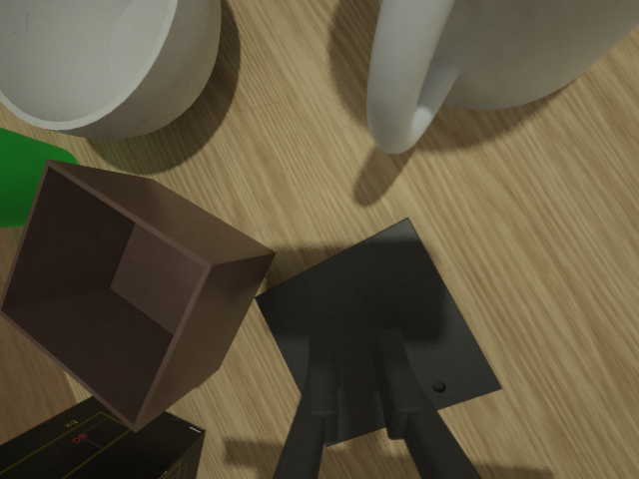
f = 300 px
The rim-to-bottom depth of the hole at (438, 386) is 0.003 m.
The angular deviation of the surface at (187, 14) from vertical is 1 deg.
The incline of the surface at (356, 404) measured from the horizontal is 0 deg.
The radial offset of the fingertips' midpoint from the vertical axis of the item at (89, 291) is 0.099 m.
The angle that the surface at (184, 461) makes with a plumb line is 0 deg.
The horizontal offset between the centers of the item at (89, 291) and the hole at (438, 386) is 0.132 m.
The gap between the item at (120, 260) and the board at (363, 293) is 0.004 m.
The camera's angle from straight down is 16 deg.
